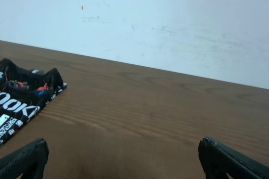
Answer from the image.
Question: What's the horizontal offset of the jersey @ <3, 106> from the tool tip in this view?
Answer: Approximately 0.223 metres to the left.

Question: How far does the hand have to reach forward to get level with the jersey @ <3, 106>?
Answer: Roughly 0.182 metres ahead of the tips.

